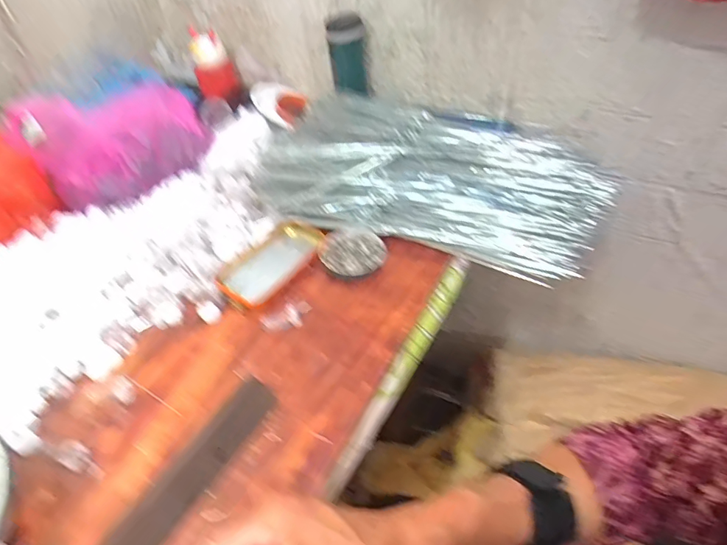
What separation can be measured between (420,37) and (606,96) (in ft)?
0.968

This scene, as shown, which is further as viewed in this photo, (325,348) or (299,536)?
(325,348)

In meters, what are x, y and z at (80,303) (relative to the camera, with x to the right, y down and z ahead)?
(-0.347, 0.037, 0.593)

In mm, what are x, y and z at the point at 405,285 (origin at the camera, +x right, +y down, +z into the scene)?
(51, 16, 601)

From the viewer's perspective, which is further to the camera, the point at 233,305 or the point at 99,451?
the point at 233,305

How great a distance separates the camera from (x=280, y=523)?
248mm

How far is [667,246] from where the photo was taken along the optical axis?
32.24 inches

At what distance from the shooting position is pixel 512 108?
790mm

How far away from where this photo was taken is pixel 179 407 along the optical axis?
1.653ft

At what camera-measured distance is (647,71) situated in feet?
2.160

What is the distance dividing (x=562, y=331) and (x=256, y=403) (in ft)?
2.658

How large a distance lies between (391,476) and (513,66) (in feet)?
2.760

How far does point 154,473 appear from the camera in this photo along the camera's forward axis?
45.7 cm

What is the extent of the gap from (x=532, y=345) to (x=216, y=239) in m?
0.789

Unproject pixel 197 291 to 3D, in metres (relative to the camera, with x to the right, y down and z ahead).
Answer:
(-0.209, 0.024, 0.609)

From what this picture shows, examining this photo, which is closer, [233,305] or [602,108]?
[233,305]

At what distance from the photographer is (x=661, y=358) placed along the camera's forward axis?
0.947 m

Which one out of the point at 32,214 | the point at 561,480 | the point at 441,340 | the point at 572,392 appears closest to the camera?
the point at 561,480

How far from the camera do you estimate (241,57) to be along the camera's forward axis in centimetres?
97.7

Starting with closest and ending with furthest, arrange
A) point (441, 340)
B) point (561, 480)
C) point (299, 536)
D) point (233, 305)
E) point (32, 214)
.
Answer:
1. point (299, 536)
2. point (561, 480)
3. point (233, 305)
4. point (32, 214)
5. point (441, 340)

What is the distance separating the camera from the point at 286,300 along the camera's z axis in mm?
591

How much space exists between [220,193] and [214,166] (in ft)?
0.170

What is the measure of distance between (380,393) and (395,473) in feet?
2.100
